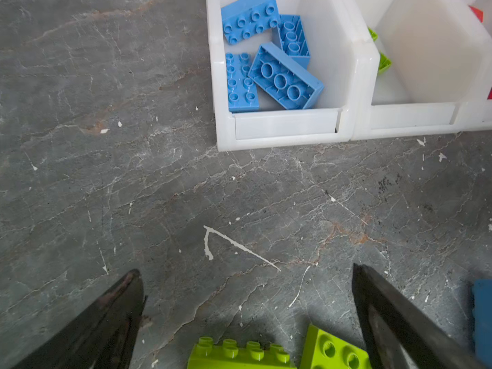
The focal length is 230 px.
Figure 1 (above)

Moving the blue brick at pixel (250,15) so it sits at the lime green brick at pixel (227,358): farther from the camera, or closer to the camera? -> Closer
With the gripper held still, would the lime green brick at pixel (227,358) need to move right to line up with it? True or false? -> True
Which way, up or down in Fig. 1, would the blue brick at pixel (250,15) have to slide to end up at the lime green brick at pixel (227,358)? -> Down
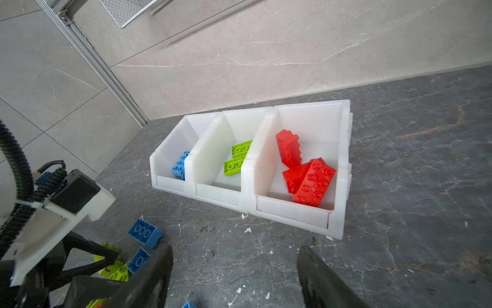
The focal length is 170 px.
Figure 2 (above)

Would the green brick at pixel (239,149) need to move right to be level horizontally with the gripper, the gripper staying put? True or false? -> False
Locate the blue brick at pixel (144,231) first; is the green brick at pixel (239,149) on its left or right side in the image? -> Right
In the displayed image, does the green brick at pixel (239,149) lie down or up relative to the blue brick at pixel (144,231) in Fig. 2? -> Up
